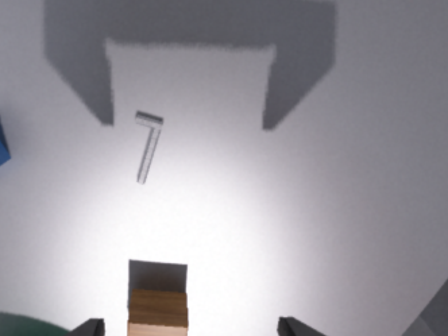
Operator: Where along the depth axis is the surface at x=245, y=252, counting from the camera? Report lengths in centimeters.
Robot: 22.8 centimeters
